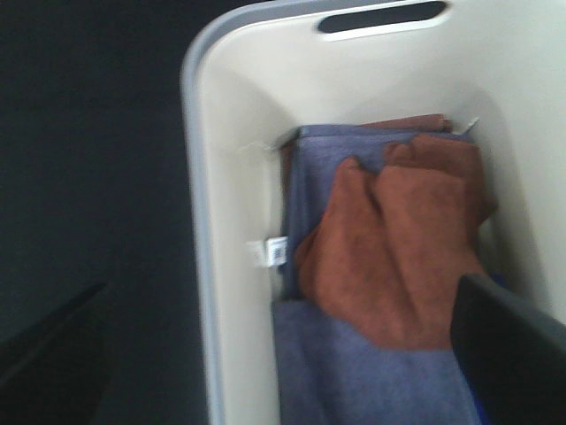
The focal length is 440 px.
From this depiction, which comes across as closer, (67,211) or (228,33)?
(228,33)

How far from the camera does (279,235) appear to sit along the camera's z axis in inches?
16.84

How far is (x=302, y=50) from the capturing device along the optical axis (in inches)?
11.87

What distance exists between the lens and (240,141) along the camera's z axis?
367 millimetres

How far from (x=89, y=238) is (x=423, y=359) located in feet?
1.114

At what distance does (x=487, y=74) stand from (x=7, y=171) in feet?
1.557

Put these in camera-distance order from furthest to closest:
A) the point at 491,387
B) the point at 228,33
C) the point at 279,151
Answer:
1. the point at 279,151
2. the point at 228,33
3. the point at 491,387

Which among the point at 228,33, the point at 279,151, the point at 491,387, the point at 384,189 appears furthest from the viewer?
the point at 279,151

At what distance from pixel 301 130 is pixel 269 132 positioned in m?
0.033

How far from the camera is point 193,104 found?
0.862 feet

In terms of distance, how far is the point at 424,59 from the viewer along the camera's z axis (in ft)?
1.067

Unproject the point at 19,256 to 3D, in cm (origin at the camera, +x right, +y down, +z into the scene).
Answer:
(-27.0, 6.0, 45.8)

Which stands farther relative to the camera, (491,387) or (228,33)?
(228,33)

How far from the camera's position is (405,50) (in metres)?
0.312

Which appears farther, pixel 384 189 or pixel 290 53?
pixel 384 189

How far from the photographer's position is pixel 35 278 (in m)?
0.453

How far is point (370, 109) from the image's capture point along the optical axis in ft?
1.309

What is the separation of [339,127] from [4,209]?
357 millimetres

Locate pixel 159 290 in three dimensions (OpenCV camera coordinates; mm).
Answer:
(-123, 93, 443)

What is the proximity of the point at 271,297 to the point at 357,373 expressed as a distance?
99 millimetres

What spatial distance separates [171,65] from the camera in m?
0.489

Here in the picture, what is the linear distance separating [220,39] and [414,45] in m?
0.133

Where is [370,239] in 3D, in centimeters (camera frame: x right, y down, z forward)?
(7.2, 3.5, 36.8)
